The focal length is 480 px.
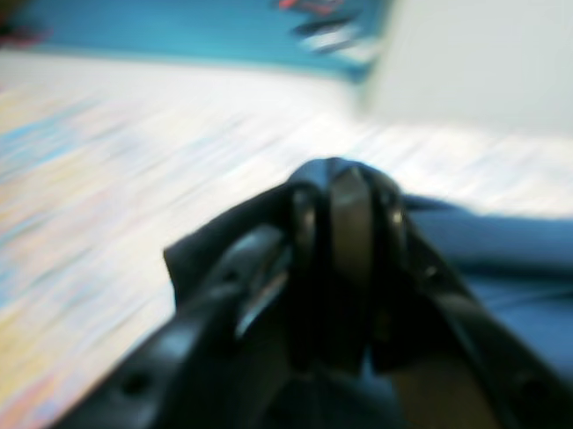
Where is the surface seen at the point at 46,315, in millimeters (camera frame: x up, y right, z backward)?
(-102, -237, -505)

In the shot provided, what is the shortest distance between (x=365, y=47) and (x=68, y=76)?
60.7 centimetres

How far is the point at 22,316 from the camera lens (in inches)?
19.81

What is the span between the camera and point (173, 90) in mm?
857

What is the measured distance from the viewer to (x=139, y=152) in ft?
2.355

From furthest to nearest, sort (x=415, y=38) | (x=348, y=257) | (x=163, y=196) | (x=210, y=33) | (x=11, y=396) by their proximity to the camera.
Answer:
(x=210, y=33), (x=415, y=38), (x=163, y=196), (x=11, y=396), (x=348, y=257)

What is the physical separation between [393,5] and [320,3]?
561 millimetres

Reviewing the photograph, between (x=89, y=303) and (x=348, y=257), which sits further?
(x=89, y=303)

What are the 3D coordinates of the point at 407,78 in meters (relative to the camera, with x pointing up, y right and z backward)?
(0.232, 0.208, -0.808)

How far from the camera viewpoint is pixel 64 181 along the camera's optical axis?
2.149 feet

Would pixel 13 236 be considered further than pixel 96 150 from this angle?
No

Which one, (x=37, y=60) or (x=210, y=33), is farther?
(x=210, y=33)

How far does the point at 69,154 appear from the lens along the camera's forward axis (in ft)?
2.297

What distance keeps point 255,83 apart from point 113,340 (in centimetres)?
57.5

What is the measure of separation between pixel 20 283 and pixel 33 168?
0.200m

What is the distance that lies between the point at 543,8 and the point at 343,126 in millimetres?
377

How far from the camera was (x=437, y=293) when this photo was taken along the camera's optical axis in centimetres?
7.7

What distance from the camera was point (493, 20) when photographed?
2.468 ft

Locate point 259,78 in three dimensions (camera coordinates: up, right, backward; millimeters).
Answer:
(256, -47, -926)

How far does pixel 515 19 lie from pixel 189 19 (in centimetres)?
67.2

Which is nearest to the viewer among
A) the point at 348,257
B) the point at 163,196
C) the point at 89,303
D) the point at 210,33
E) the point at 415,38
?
the point at 348,257

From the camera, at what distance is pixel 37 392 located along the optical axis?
1.463 feet

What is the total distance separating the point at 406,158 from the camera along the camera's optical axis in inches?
31.06
